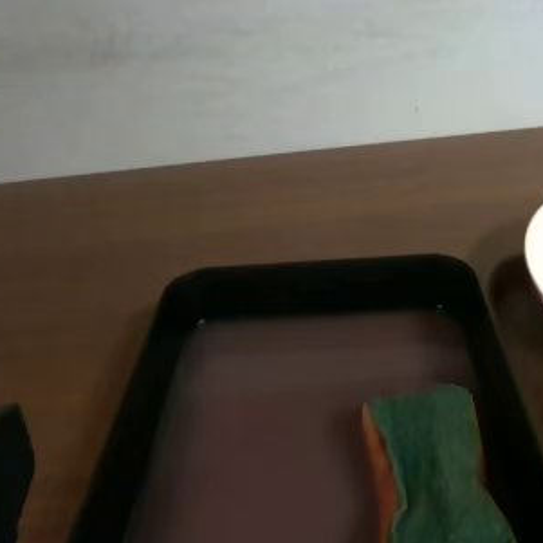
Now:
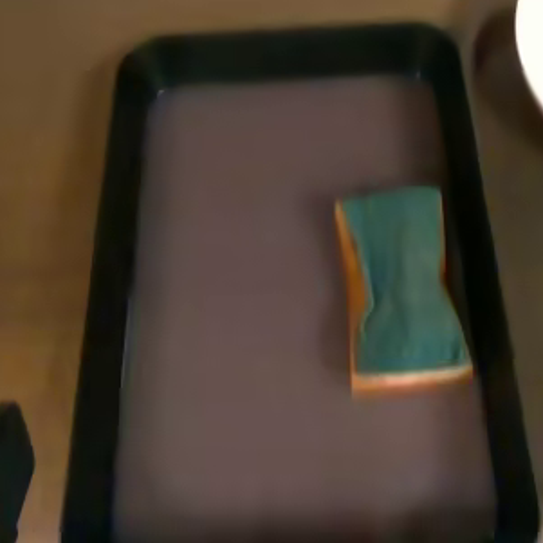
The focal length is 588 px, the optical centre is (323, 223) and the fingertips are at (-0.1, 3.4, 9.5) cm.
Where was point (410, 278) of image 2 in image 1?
[446, 471]
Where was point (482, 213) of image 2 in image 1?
[516, 404]
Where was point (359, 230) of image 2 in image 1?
[387, 426]
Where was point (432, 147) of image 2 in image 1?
[462, 367]
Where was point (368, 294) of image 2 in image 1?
[400, 493]
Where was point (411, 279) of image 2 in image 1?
[447, 472]
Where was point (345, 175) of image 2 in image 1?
[374, 390]
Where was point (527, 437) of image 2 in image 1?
out of view
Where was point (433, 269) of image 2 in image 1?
[471, 466]
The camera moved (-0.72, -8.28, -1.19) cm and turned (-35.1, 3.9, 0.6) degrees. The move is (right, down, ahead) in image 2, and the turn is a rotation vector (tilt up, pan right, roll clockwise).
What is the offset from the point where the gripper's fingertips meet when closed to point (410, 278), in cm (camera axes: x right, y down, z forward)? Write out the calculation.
In image 1: (446, 471)
Lens distortion: small
Corrected for the turn = (446, 471) rotated by (35.1, -3.9, -0.6) degrees = (398, 94)
Disparity in y = 94 - 278 = -184 px
Pixels from centre = 94 - 223 = -129 px
Depth = (focal length · move down - pixels from centre · move ahead) / disparity = (588 · (-8.28) - (-129) · (-1.19)) / (-184) = (-4868.64 - 153.51) / (-184) = -5022.15 / (-184) = 27.3 cm
Right of the camera = (x - centre x) · depth / focal length = (410 - 323) · 27.3 / 588 = 4.0 cm
Down from the camera = (y - centre y) · depth / focal length = (278 - 223) · 27.3 / 588 = 2.6 cm
From the fingertips = (right, down, depth) - fingertips = (4.0, 2.6, 27.3) - (-0.1, 3.4, 9.5) = (4.1, -0.8, 17.8) cm
Would the fingertips close on that exact spot? no
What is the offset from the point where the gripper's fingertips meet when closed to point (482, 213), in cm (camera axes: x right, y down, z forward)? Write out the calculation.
In image 1: (516, 404)
Lens distortion: small
Corrected for the turn = (516, 404) rotated by (35.1, -3.9, -0.6) degrees = (472, 30)
Disparity in y = 30 - 213 = -183 px
Pixels from centre = 30 - 223 = -193 px
Depth = (focal length · move down - pixels from centre · move ahead) / disparity = (588 · (-8.28) - (-193) · (-1.19)) / (-183) = (-4868.64 - 229.67) / (-183) = -5098.31 / (-183) = 27.9 cm
Right of the camera = (x - centre x) · depth / focal length = (482 - 323) · 27.9 / 588 = 7.5 cm
Down from the camera = (y - centre y) · depth / focal length = (213 - 223) · 27.9 / 588 = -0.5 cm
From the fingertips = (right, down, depth) - fingertips = (7.5, -0.5, 27.9) - (-0.1, 3.4, 9.5) = (7.6, -3.9, 18.4) cm
Would the fingertips close on that exact spot? no
